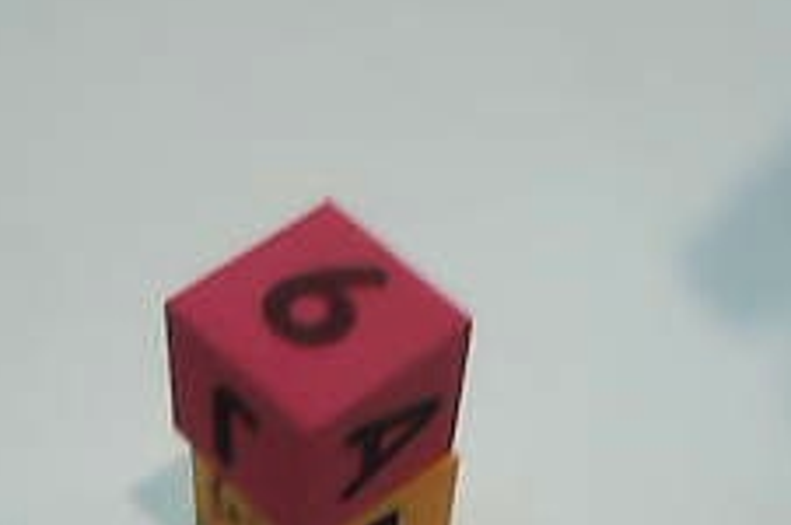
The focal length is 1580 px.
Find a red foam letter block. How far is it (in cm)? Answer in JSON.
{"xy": [316, 348], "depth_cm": 35.7}
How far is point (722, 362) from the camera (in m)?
0.475
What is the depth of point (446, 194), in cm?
52.4
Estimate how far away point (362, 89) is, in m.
0.558
